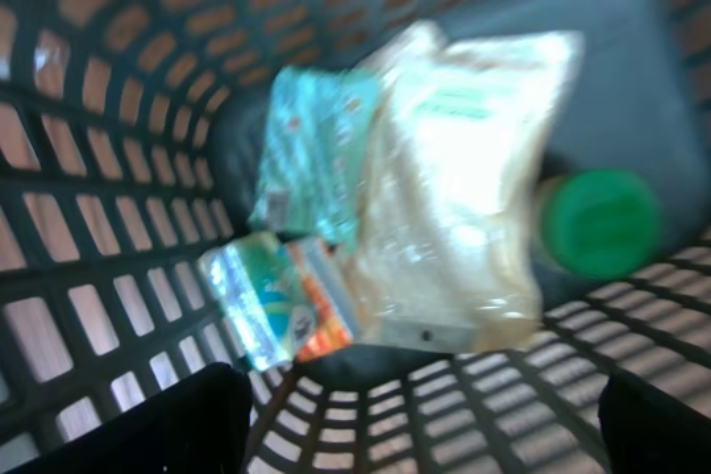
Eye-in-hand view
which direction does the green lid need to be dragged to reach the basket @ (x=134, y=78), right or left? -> left
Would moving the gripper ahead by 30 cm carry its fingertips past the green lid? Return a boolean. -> true
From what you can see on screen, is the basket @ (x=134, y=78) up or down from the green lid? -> up
